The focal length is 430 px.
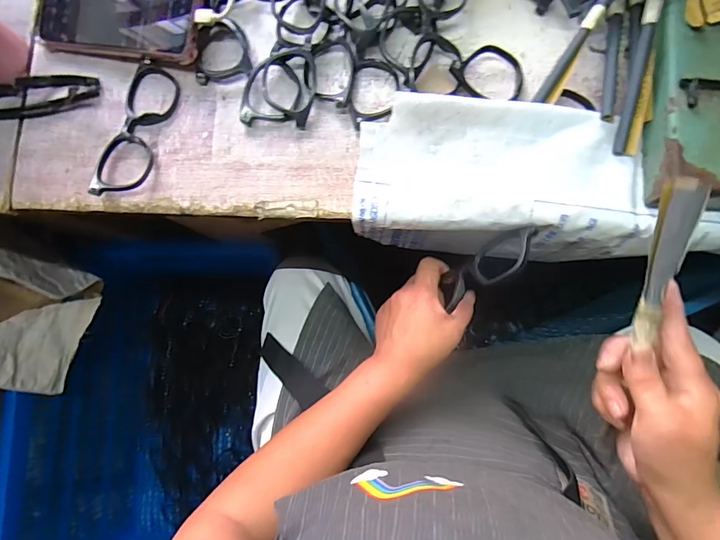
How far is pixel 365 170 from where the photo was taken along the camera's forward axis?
37.0cm

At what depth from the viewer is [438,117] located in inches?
14.20

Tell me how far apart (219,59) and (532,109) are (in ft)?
0.948

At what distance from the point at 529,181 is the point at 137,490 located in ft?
3.794

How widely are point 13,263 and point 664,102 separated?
743 millimetres

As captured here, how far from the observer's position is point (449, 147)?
369 millimetres

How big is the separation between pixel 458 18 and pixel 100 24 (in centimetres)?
32.9

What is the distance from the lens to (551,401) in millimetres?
474

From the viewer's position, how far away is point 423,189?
37.0cm

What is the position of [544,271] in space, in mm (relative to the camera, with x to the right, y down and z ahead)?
(441, 3, 1024)

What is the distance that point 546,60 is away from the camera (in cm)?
38.3

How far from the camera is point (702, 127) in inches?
12.66

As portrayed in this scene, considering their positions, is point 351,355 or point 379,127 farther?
point 351,355

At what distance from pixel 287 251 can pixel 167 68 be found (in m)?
0.360

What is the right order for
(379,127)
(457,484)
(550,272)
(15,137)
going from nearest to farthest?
(457,484) < (379,127) < (15,137) < (550,272)

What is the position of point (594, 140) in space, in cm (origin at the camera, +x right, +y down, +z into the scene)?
(19.7, -10.9, 36.0)

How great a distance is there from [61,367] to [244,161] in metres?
0.625

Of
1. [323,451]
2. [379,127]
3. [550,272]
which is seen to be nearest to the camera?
[323,451]

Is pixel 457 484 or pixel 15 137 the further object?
pixel 15 137

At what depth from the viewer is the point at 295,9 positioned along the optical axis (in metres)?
0.406

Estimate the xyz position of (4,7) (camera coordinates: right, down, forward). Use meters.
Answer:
(-0.347, -0.256, 0.419)

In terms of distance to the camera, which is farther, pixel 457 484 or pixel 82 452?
pixel 82 452

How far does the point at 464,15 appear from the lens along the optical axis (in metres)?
0.394
